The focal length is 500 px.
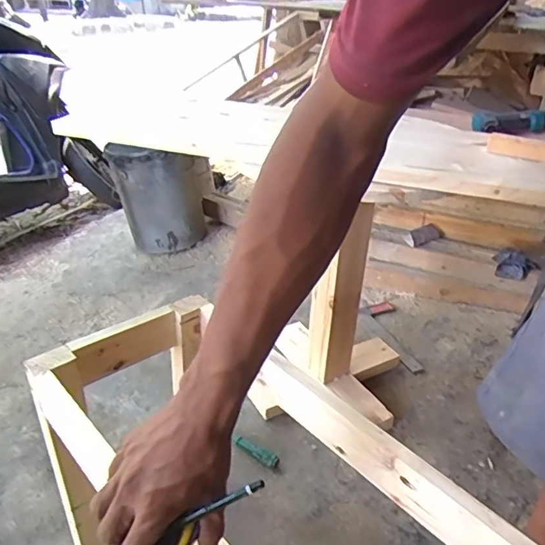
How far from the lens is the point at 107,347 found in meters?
0.69

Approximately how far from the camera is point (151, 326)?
0.73 meters

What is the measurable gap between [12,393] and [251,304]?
3.742 feet

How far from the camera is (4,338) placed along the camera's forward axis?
4.784ft

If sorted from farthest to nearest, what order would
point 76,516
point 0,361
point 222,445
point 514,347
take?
point 0,361, point 76,516, point 514,347, point 222,445

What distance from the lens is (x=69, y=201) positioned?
259.4 centimetres

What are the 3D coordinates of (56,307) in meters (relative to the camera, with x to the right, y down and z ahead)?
(-0.692, 0.113, 1.633)

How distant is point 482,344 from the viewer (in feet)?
4.57

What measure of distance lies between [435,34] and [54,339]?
4.712 feet

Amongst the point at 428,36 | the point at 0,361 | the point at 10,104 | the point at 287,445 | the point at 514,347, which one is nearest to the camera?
the point at 428,36

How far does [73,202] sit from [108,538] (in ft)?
8.03

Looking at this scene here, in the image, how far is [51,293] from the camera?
1.73 metres

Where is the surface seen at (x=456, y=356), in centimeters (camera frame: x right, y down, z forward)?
(50.2, 22.9, 135.3)

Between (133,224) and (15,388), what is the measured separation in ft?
2.34

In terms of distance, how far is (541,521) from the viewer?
0.56m

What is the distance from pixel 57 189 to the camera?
8.011 ft

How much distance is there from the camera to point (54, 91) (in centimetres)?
246.5

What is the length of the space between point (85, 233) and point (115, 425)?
1.29 metres

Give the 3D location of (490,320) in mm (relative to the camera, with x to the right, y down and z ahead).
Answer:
(656, 145, 1490)

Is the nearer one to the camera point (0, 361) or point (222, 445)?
point (222, 445)

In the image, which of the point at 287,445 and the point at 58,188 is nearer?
the point at 287,445

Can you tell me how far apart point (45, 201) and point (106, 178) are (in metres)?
0.44
